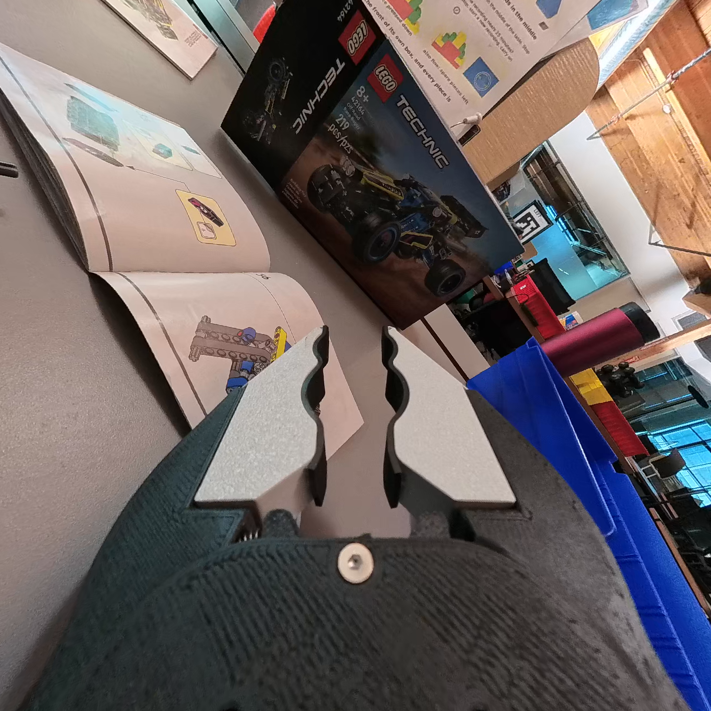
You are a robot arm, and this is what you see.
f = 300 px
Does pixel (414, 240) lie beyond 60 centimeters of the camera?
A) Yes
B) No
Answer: B
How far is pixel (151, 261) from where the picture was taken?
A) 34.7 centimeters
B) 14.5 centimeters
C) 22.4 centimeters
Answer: B
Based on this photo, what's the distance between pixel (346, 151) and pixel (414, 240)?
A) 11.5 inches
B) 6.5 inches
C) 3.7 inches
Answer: C
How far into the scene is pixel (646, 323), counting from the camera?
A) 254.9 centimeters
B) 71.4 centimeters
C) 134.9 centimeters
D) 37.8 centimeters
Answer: D
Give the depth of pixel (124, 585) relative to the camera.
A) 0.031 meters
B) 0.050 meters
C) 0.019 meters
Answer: B
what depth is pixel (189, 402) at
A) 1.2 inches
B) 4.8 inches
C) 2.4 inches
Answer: B
